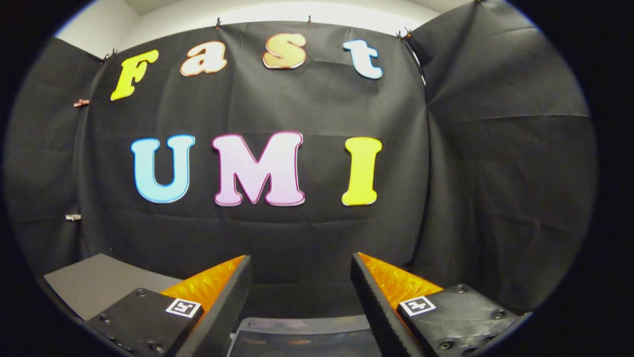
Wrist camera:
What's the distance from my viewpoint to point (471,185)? Roughly 57.8 cm from the viewpoint.
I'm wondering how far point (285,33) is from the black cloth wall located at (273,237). They're about 85.1 cm apart.
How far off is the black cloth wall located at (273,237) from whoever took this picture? The depth is 63.3 cm.
